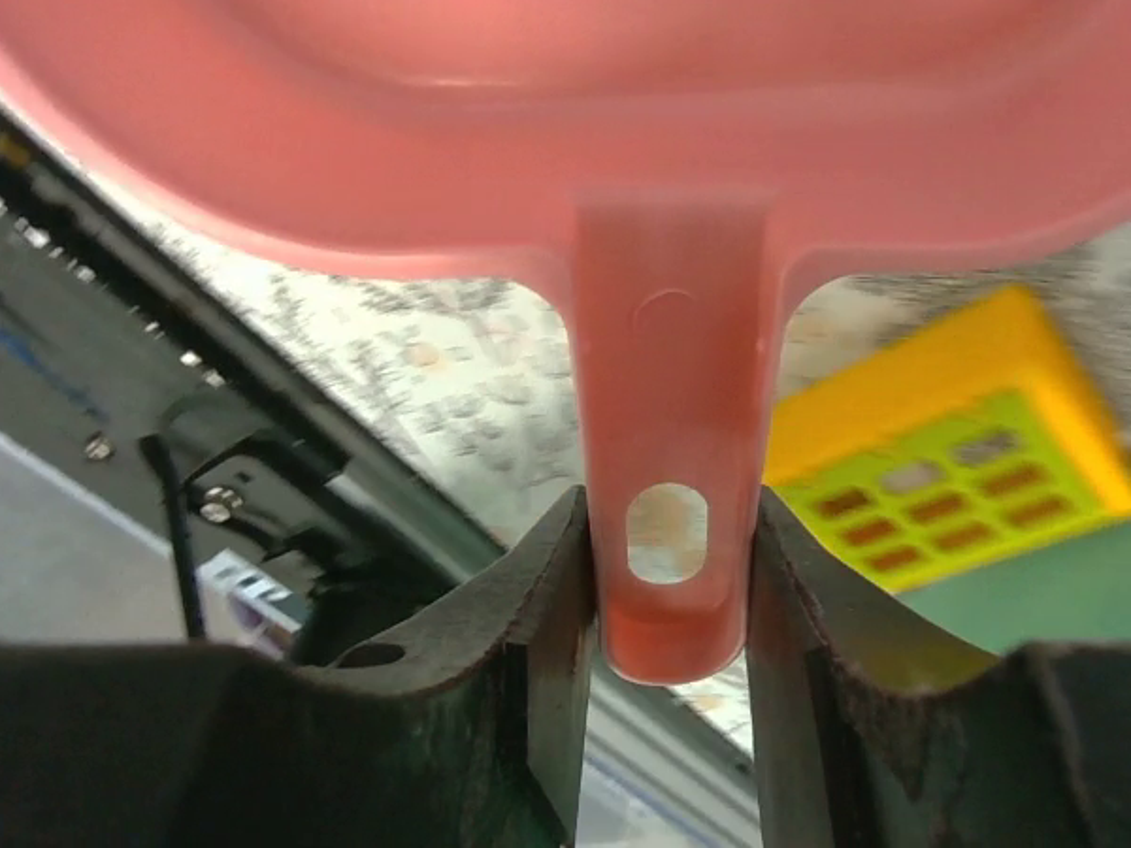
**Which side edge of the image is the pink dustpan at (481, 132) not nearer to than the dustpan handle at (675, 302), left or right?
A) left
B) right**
B

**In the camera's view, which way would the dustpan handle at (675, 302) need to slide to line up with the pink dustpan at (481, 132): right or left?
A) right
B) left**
B

